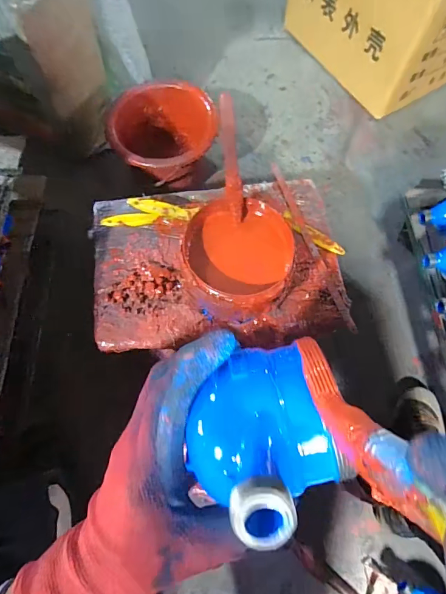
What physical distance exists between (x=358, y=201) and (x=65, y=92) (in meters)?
0.66

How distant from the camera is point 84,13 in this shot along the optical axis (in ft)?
2.24

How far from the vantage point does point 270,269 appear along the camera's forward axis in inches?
19.69

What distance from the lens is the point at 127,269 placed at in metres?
0.61

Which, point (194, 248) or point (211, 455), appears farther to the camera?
point (194, 248)

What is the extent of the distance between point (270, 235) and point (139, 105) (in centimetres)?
47.6

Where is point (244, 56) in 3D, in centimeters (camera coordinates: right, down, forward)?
(5.7, -64.0, 102.1)

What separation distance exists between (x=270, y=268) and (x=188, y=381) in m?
0.33

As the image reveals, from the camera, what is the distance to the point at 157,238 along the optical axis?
633mm

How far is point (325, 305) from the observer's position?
0.59m

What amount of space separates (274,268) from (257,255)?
2.9 cm

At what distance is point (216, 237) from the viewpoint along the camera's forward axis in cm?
51.3

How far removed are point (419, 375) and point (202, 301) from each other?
1.517ft

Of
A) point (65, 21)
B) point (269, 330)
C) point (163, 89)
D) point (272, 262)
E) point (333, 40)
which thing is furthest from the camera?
point (333, 40)

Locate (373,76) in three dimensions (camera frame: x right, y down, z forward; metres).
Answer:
(0.345, -0.506, 0.881)

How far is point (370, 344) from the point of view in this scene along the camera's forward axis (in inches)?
30.22

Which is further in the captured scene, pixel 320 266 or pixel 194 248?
pixel 320 266

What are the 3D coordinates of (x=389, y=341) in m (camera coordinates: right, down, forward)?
(0.326, 0.086, 0.749)

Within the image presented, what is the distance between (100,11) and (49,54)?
0.13m

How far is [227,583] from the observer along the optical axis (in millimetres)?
616

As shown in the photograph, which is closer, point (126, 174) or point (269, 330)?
point (269, 330)

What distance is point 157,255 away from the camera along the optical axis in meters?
0.62

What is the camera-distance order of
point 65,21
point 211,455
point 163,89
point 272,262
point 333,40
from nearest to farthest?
point 211,455, point 272,262, point 65,21, point 163,89, point 333,40
